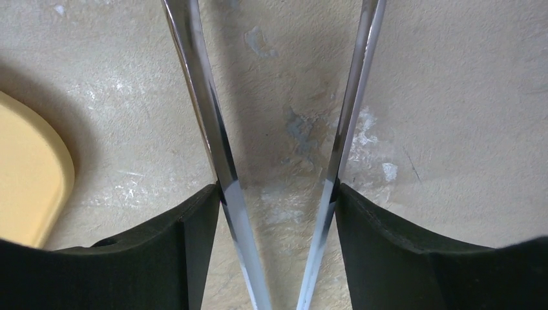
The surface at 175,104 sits 13.1 centimetres from the camera.
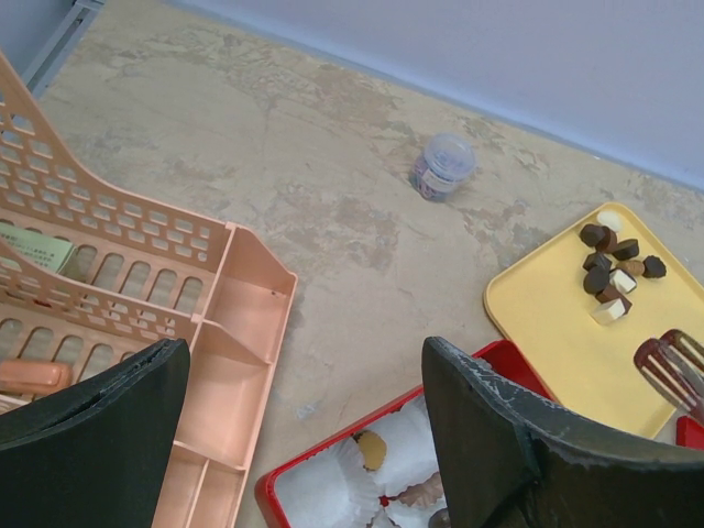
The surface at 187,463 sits 33.2 centimetres from the camera.
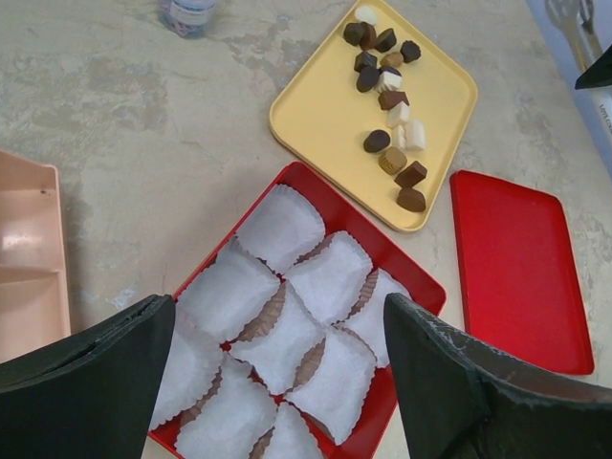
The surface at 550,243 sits 57.6 centimetres from the camera.
